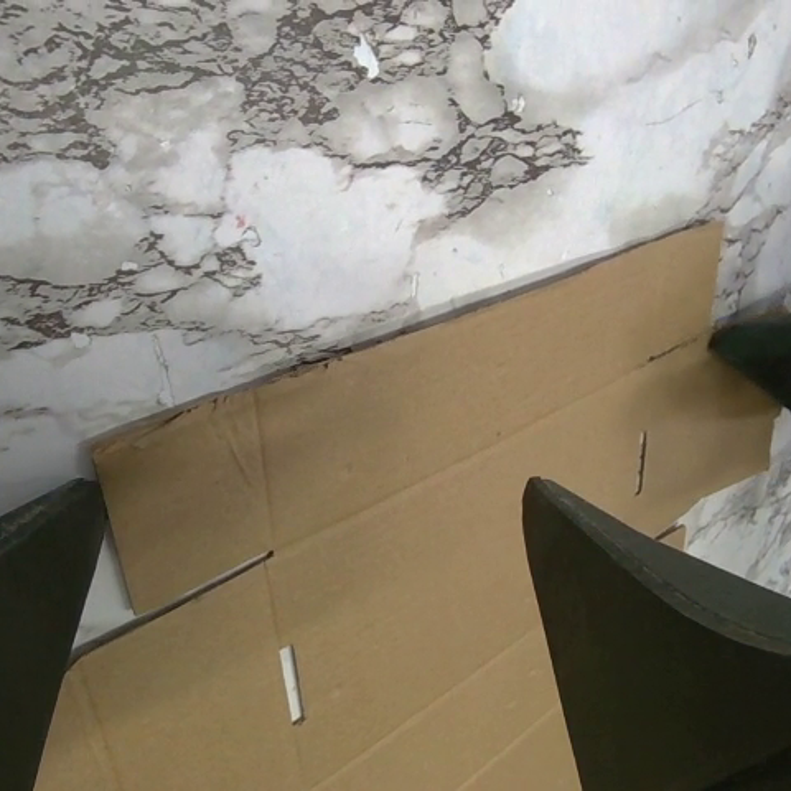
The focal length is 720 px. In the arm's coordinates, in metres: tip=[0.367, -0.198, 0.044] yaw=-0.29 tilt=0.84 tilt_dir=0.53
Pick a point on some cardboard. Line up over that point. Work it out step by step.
Cardboard: at (353, 468)
Where the gripper would land: (236, 453)
Offset right in the image ≈ 0.035 m
Offset up in the image ≈ -0.013 m
Image right, in the arm's axes = (cos(yaw), sin(yaw)) = (cos(-0.29), sin(-0.29)) = (0.958, -0.286)
Image up, in the arm's axes = (-sin(yaw), cos(yaw)) = (0.286, 0.958)
Move = offset right * image right + offset up * image up = 0.035 * (0.958, -0.286) + (-0.013) * (0.286, 0.958) = (0.030, -0.022) m
New position = tip + move = (0.367, -0.198) + (0.030, -0.022) = (0.397, -0.220) m
Distance to move = sqrt(0.030^2 + (-0.022)^2) = 0.037 m
Lined up to begin with (within 0.02 m)? 0.037 >= 0.02, so no
